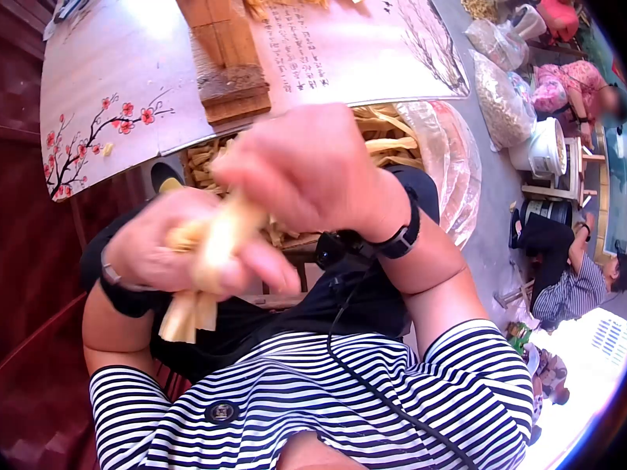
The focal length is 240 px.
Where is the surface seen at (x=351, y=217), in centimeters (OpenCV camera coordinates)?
(2.2, -1.0, 13.9)

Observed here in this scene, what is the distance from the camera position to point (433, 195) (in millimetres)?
319

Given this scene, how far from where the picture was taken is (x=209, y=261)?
0.111 metres

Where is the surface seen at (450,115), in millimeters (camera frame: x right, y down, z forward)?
(292, -236, 393)

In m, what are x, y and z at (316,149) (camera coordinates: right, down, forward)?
(0.002, -0.040, 0.108)

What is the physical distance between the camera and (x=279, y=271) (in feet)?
0.390

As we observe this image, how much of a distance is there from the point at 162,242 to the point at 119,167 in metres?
0.151

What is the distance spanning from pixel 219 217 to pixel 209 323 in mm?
75

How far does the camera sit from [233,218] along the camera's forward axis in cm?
11.9

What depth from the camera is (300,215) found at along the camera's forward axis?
0.426 ft

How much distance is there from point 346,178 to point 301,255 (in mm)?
145

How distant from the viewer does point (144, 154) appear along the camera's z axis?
0.599 ft

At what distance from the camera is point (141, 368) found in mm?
198

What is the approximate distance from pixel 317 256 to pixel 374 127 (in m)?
0.296

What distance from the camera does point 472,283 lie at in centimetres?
25.2

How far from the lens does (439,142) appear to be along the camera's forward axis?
35.9cm
